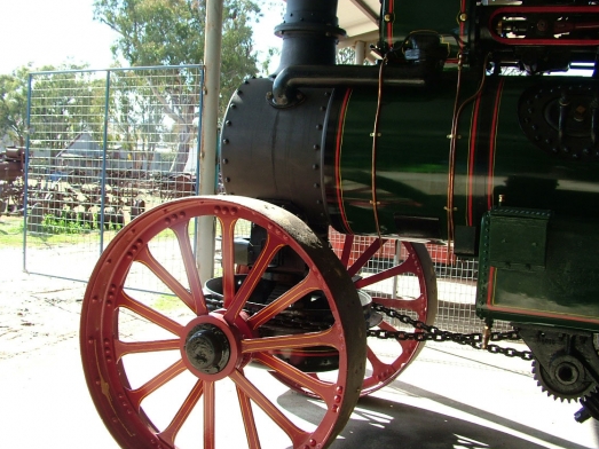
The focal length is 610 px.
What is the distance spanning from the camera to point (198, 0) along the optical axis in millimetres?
26572

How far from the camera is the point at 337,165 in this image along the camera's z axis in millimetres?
2642

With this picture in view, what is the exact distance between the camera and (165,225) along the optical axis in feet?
8.05

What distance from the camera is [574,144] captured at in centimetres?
228

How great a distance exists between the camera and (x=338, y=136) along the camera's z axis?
8.66 feet

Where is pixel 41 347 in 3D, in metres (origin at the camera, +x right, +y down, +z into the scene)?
(-1.85, 0.89, 4.40)

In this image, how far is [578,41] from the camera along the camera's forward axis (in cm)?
246

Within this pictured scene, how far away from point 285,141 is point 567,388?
1.56m

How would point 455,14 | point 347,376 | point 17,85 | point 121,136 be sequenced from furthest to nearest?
1. point 17,85
2. point 121,136
3. point 455,14
4. point 347,376

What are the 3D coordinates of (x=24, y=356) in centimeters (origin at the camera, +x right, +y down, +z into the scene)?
(-187, 90, 416)

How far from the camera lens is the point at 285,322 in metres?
2.61

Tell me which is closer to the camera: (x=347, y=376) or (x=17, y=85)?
(x=347, y=376)

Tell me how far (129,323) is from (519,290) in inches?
152

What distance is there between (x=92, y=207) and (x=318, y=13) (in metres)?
8.38

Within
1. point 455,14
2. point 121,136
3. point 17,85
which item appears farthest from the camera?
point 17,85

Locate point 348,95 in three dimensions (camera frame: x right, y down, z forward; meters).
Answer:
(0.22, -0.57, 2.69)

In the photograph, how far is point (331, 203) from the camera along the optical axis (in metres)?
2.72

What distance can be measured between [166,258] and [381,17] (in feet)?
19.0

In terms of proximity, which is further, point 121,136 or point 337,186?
point 121,136

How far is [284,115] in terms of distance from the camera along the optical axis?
2.77m

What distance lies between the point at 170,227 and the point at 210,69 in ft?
9.43

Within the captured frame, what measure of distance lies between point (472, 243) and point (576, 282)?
1.58 feet

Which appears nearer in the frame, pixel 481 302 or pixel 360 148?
pixel 481 302
